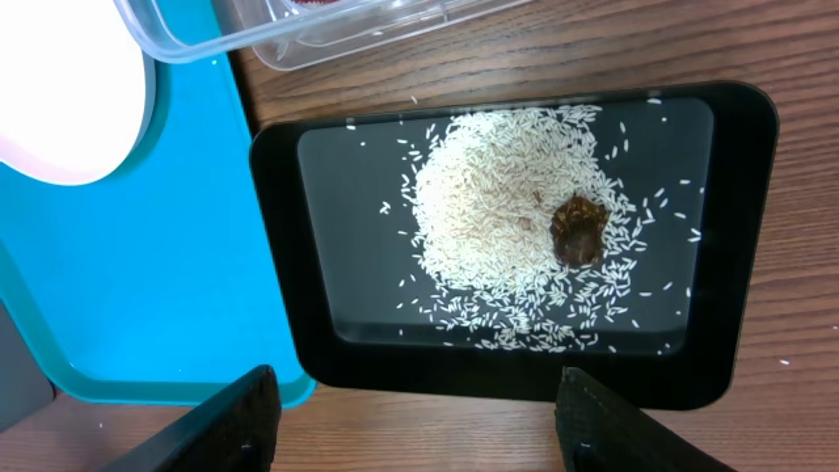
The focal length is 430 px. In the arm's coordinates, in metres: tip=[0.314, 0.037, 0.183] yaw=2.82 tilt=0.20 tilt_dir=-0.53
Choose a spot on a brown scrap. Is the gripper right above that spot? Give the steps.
Brown scrap: at (578, 228)
Where the gripper would land: (477, 180)
Gap right in the picture ≈ 0.061 m
Gap up in the picture ≈ -0.022 m
Picture right, in the arm's axes = (cos(yaw), sin(yaw)) = (cos(2.82), sin(2.82)) = (-0.949, 0.316)
Picture up, in the arm's axes = (-sin(yaw), cos(yaw)) = (-0.316, -0.949)
Move = gap right × picture right + gap up × picture up = 0.061 × (-0.949, 0.316) + (-0.022) × (-0.316, -0.949) = (-0.051, 0.040) m
New position = tip + move = (0.314, 0.037) + (-0.051, 0.040) = (0.263, 0.077) m
Length of the move = √((-0.051)² + 0.040²) = 0.065 m
Lined up (within 0.02 m)? 0.065 ≥ 0.02, so no
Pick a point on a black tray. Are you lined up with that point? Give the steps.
Black tray: at (283, 262)
Where the gripper would land: (477, 180)
Gap right in the picture ≈ -0.123 m
Gap up in the picture ≈ -0.058 m
Picture right, in the arm's axes = (cos(yaw), sin(yaw)) = (cos(2.82), sin(2.82)) = (-0.949, 0.316)
Picture up, in the arm's axes = (-sin(yaw), cos(yaw)) = (-0.316, -0.949)
Move = gap right × picture right + gap up × picture up = -0.123 × (-0.949, 0.316) + (-0.058) × (-0.316, -0.949) = (0.135, 0.016) m
New position = tip + move = (0.314, 0.037) + (0.135, 0.016) = (0.449, 0.053) m
Length of the move = √(0.135² + 0.016²) = 0.136 m
Lined up (within 0.02 m)? 0.136 ≥ 0.02, so no
